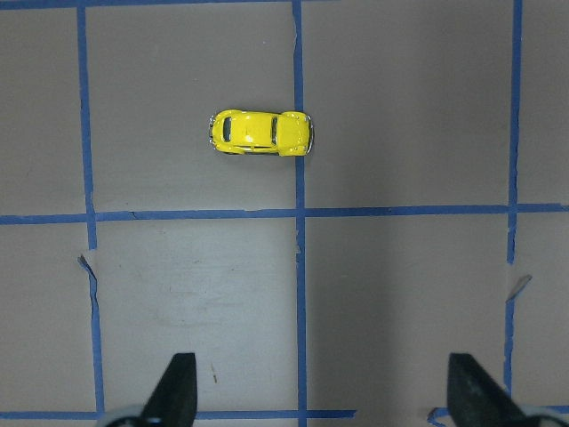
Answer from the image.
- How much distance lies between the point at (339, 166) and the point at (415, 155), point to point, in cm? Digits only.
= 8.7
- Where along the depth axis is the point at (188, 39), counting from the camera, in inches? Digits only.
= 18.0
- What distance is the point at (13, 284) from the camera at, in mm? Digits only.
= 478
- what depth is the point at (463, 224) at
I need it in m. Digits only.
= 0.470
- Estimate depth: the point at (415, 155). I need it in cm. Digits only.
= 46.4
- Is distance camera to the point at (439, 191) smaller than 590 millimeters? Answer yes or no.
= yes
